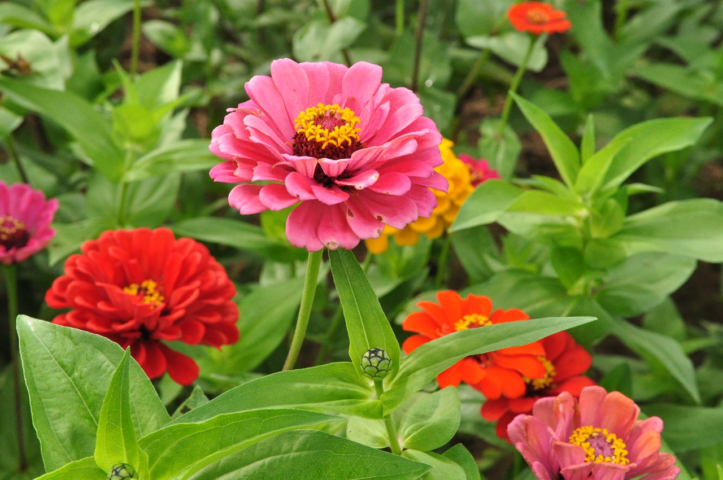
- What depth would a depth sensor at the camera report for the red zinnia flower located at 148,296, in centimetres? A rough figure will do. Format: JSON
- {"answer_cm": 44}
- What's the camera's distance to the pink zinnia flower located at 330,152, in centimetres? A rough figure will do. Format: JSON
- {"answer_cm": 37}
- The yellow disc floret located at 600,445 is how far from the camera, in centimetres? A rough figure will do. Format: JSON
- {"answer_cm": 39}
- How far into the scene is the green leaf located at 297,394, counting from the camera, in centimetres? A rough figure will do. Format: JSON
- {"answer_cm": 35}
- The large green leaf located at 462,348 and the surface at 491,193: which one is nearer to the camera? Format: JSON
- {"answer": "large green leaf located at 462,348"}
